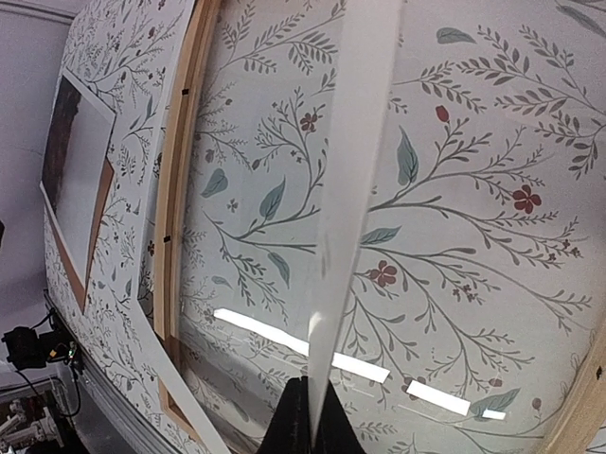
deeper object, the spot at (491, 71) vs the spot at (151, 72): spot at (151, 72)
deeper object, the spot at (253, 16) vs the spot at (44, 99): spot at (44, 99)
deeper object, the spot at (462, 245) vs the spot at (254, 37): spot at (254, 37)
